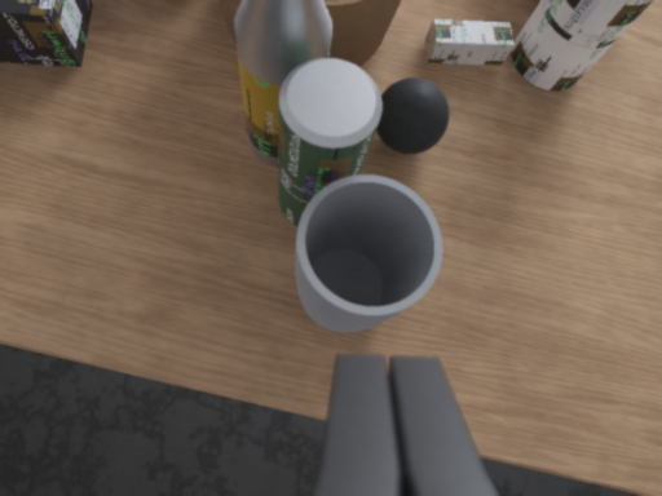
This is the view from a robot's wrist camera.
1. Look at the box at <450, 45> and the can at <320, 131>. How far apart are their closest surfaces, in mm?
138 mm.
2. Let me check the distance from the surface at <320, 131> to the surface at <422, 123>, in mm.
131 mm.
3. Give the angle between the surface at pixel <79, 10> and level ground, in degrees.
90 degrees.
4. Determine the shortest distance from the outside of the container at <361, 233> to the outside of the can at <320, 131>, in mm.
7 mm.
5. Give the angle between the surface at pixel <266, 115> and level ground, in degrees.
90 degrees.
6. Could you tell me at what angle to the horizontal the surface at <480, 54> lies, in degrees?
90 degrees.
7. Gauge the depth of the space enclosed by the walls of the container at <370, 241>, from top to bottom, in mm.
106 mm.
